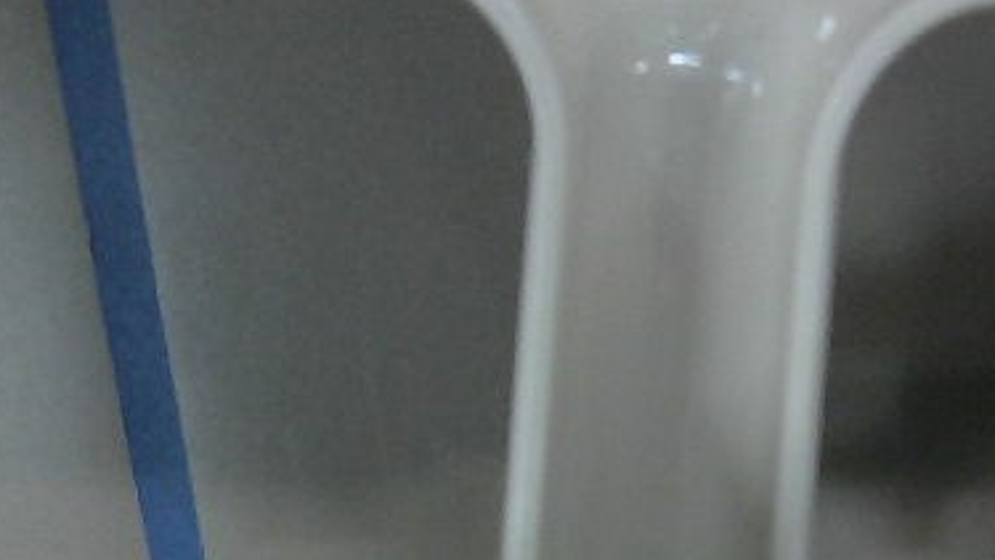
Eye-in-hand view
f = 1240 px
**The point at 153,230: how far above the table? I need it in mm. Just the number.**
0

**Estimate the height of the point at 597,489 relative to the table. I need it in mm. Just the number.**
15

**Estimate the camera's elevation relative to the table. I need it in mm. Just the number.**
192

